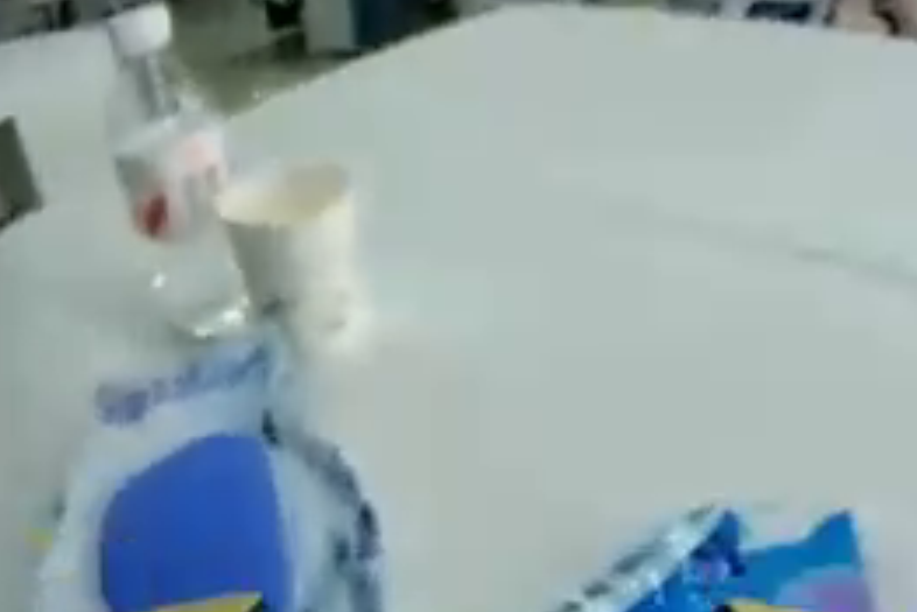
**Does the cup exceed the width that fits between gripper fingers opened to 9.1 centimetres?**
no

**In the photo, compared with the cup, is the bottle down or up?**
up

